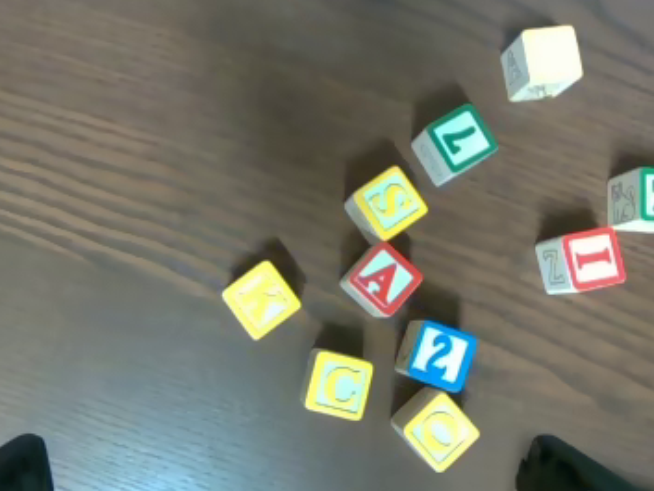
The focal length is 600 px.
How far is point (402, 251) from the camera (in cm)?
34.3
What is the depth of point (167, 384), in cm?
32.8
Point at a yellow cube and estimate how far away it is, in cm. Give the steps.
Position in the image: (262, 301)
Edges: (243, 275), (278, 323)
Apparent size = √((278 - 243)² + (323 - 275)²) = 59 px
Actual size ≈ 3.0 cm
Depth = focal length × actual size / apparent size = 600 × 3.0 / 59 = 30.5 cm
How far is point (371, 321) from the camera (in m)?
0.338
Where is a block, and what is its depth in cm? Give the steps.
Position in the image: (541, 56)
Edges: (536, 28), (547, 97)
Apparent size = √((547 - 536)² + (97 - 28)²) = 70 px
Actual size ≈ 3.9 cm
Depth = focal length × actual size / apparent size = 600 × 3.9 / 70 = 33.4 cm
